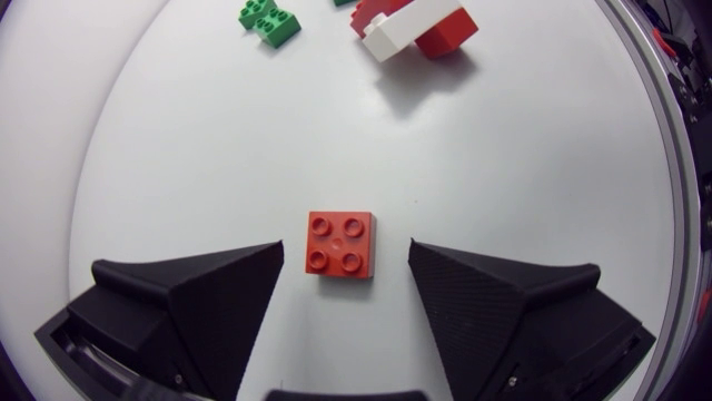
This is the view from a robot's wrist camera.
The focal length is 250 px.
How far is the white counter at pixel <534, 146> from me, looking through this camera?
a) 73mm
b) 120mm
b
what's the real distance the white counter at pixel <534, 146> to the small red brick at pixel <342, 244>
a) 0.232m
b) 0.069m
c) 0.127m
c
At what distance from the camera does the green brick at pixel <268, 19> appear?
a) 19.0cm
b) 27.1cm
a
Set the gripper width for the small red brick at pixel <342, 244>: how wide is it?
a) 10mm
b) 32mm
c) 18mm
b
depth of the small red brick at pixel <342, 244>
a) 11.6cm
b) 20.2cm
a
